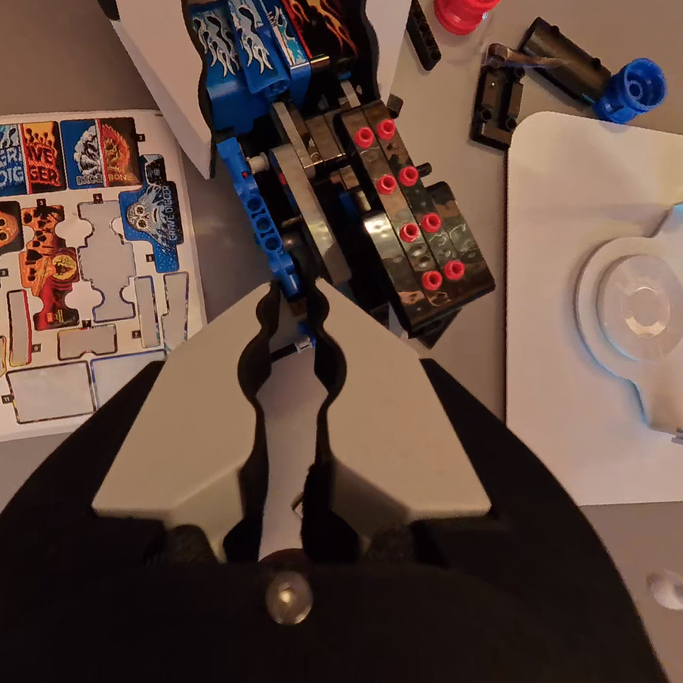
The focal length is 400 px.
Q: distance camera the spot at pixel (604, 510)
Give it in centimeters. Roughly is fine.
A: About 26 centimeters.
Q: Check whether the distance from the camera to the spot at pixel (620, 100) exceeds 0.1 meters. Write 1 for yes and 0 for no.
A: 1
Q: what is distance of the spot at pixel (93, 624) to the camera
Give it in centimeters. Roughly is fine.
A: About 5 centimeters.
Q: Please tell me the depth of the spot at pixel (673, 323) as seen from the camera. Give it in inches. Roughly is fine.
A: About 10 inches.
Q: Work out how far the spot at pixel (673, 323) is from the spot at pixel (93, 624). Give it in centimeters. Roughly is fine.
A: About 31 centimeters.
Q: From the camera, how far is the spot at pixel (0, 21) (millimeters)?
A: About 154 millimeters.
